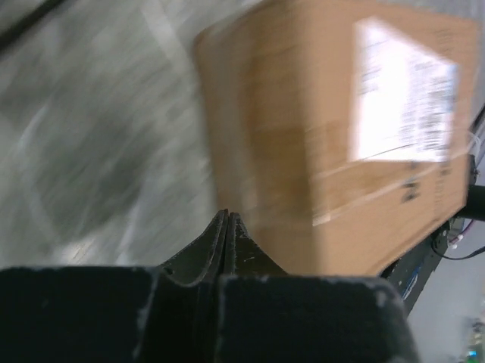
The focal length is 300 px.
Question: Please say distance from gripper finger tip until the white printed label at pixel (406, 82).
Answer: 14.3 cm

